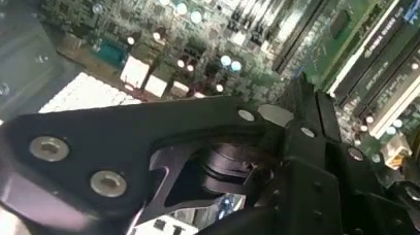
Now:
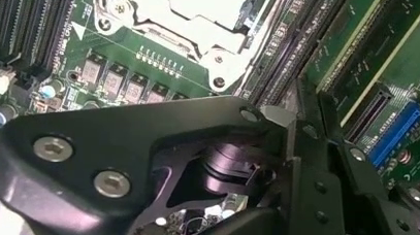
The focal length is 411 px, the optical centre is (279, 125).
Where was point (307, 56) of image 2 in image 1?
out of view
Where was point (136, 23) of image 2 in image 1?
out of view
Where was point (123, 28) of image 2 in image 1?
out of view
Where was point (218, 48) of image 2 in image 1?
out of view
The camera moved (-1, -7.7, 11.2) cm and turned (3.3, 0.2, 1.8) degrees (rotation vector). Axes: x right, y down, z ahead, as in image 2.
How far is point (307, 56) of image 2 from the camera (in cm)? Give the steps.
Same point in image 1: out of view, so can't triangulate
Estimated depth ~ 18.4 cm
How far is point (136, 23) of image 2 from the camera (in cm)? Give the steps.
Same point in image 1: out of view, so can't triangulate
Estimated depth ~ 17.6 cm
